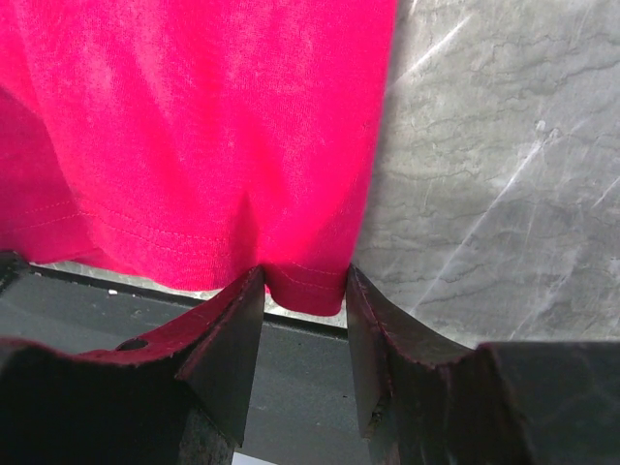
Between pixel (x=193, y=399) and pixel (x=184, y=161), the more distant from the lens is pixel (x=184, y=161).
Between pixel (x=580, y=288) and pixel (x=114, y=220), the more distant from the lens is pixel (x=114, y=220).
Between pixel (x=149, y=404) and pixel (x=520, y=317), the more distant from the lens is pixel (x=520, y=317).
